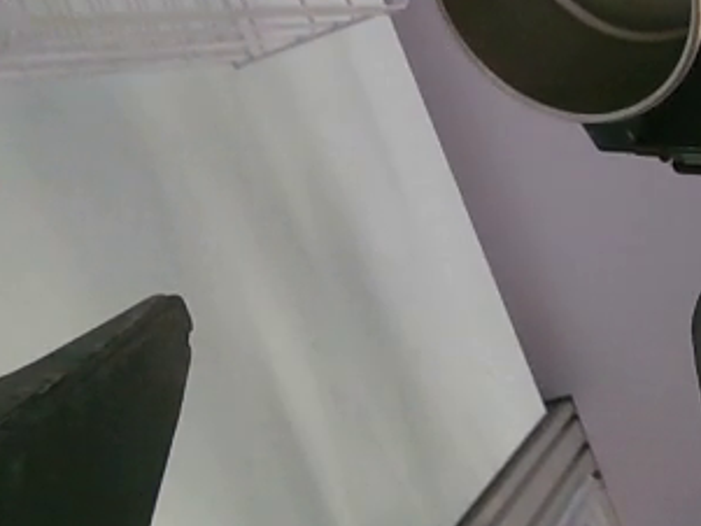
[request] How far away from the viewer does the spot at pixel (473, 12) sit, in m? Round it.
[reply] 0.24 m
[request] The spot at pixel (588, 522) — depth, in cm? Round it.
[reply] 80 cm
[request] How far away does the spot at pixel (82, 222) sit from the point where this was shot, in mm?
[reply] 459 mm
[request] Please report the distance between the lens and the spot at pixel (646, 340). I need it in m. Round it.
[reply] 0.79 m
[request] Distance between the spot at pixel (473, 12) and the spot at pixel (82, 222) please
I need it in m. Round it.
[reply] 0.28 m
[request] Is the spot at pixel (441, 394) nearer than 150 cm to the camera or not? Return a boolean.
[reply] true
